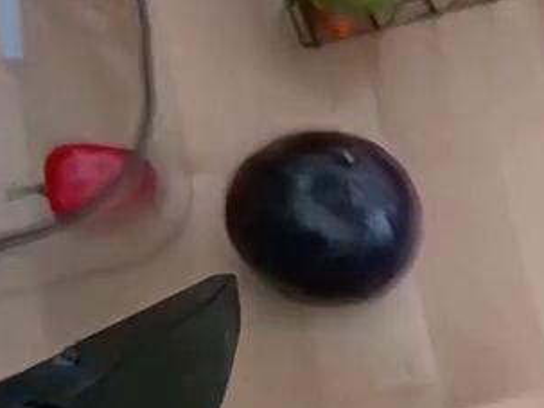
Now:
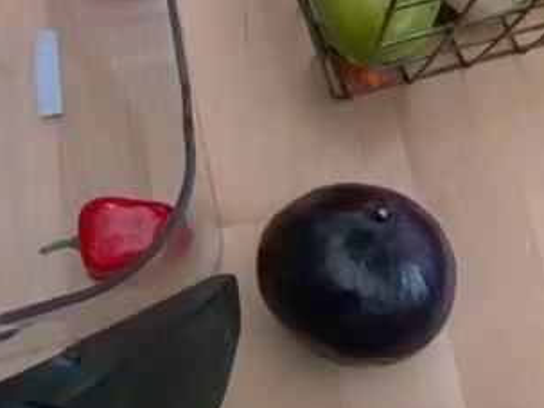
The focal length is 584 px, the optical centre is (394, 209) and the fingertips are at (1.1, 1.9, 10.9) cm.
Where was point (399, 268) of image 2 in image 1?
[364, 211]
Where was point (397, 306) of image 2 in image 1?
[362, 248]
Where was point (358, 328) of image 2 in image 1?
[324, 269]
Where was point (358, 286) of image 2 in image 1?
[323, 229]
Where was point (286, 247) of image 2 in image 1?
[253, 192]
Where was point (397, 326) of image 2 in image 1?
[363, 267]
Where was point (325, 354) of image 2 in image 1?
[292, 294]
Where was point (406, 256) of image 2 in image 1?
[371, 200]
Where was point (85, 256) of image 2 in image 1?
[52, 201]
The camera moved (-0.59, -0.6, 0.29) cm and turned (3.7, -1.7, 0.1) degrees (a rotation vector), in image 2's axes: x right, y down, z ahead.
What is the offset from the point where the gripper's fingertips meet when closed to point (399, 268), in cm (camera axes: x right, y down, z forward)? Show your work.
Same point in image 1: (364, 211)
Lens distortion: small
With the camera's turn undone = (364, 211) rotated by (-3.7, 1.7, -0.1) degrees = (381, 249)
Shift in y = 249 - 268 = -19 px
Pixels from centre = 249 - 209 = 40 px
Depth = (focal length · move down - pixels from centre · move ahead) / shift = (584 · (-0.6) - 40 · 0.29) / (-19) = (-350.4 - 11.6) / (-19) = -362 / (-19) = 19.1 cm
Right of the camera = (x - centre x) · depth / focal length = (399 - 394) · 19.1 / 584 = 0.2 cm
Down from the camera = (y - centre y) · depth / focal length = (268 - 209) · 19.1 / 584 = 1.9 cm
Offset = (right, down, depth) - fingertips = (0.2, 1.9, 19.1) - (1.1, 1.9, 10.9) = (-0.9, 0.0, 8.2) cm
Is that point where the fingertips would close? no
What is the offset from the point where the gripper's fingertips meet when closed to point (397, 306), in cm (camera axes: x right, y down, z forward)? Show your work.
Same point in image 1: (362, 248)
Lens distortion: small
With the camera's turn undone = (362, 248) rotated by (-3.7, 1.7, -0.1) degrees = (379, 286)
Shift in y = 286 - 306 = -20 px
Pixels from centre = 286 - 209 = 77 px
Depth = (focal length · move down - pixels from centre · move ahead) / shift = (584 · (-0.6) - 77 · 0.29) / (-20) = (-350.4 - 22.33) / (-20) = -372.73 / (-20) = 18.6 cm
Right of the camera = (x - centre x) · depth / focal length = (397 - 394) · 18.6 / 584 = 0.1 cm
Down from the camera = (y - centre y) · depth / focal length = (306 - 209) · 18.6 / 584 = 3.1 cm
Offset = (right, down, depth) - fingertips = (0.1, 3.1, 18.6) - (1.1, 1.9, 10.9) = (-1.0, 1.2, 7.7) cm
Is that point where the fingertips would close? no
